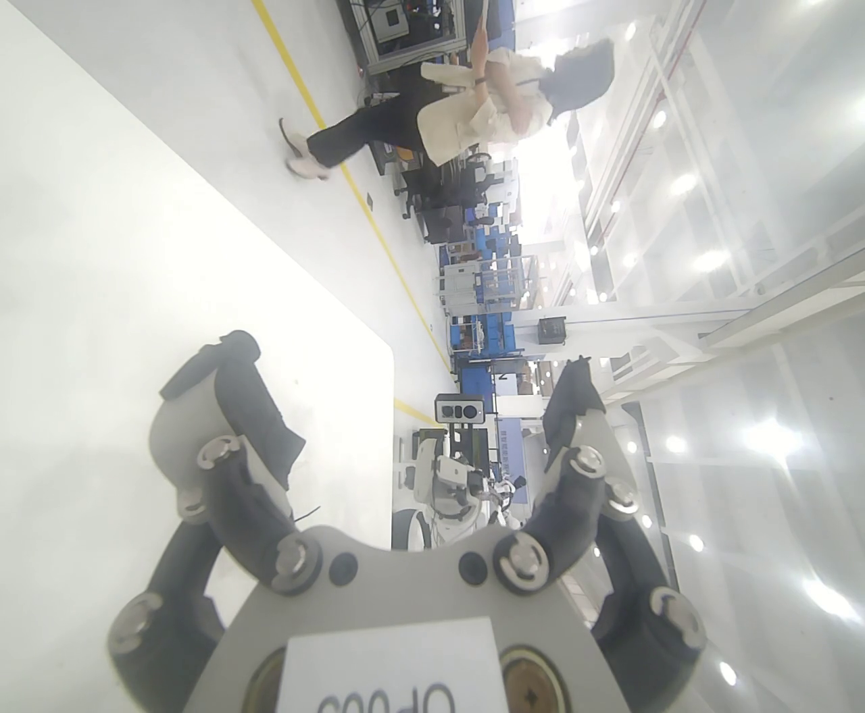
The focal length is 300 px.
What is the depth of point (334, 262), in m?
2.058
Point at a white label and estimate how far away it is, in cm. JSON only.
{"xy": [384, 664], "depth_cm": 5.4}
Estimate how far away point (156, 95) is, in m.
0.975
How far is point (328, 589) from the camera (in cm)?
6.5
